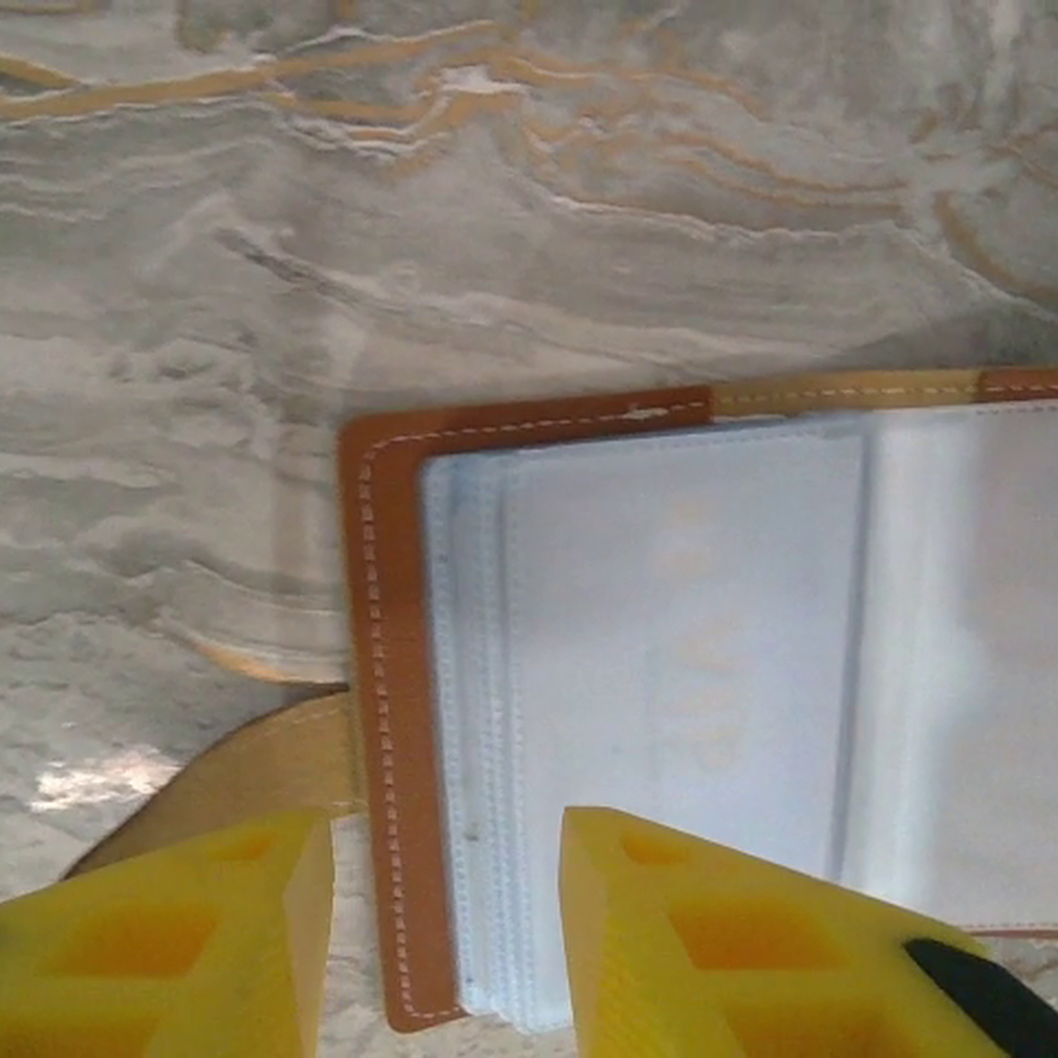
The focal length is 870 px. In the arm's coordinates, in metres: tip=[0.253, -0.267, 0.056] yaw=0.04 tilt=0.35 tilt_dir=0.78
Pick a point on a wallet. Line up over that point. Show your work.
Wallet: pixel (803, 622)
Where the gripper would land: (379, 713)
Offset right in the picture ≈ 0.066 m
Offset up in the picture ≈ 0.011 m
Picture right, in the arm's axes = (cos(yaw), sin(yaw)) = (cos(0.04), sin(0.04)) = (0.999, 0.040)
Picture up, in the arm's axes = (-sin(yaw), cos(yaw)) = (-0.040, 0.999)
Move = offset right · picture right + offset up · picture up = 0.066 · (0.999, 0.040) + 0.011 · (-0.040, 0.999) = (0.065, 0.014) m
Goal = tip + move = (0.253, -0.267) + (0.065, 0.014) = (0.318, -0.253) m
Length of the move = √(0.065² + 0.014²) = 0.066 m
Lined up already (within 0.02 m)? 0.066 ≥ 0.02, so no
